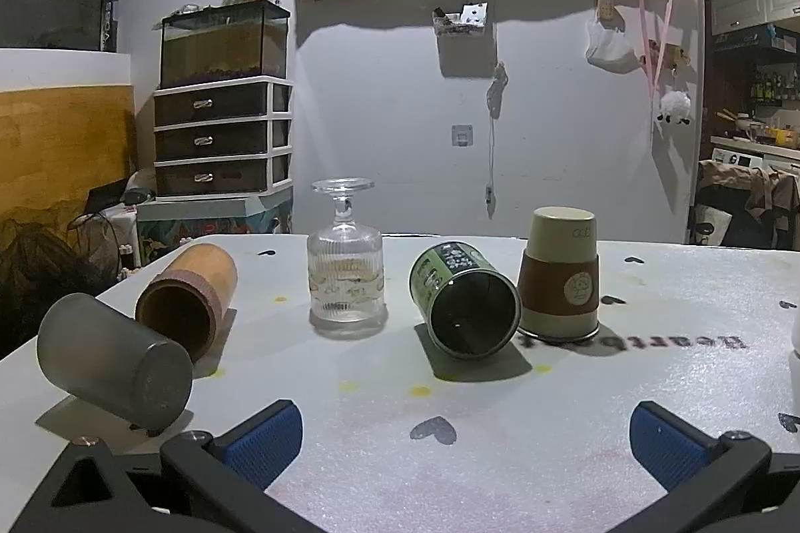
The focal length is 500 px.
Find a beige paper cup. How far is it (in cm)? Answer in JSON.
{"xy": [560, 283], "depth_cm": 40.3}
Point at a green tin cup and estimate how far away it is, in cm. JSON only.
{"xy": [463, 300], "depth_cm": 36.3}
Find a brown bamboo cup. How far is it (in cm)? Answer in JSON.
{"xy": [187, 288], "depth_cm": 33.2}
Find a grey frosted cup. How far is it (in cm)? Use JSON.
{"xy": [113, 359], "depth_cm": 24.1}
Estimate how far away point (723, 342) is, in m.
0.41
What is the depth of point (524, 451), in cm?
27.7
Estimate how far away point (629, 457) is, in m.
0.27
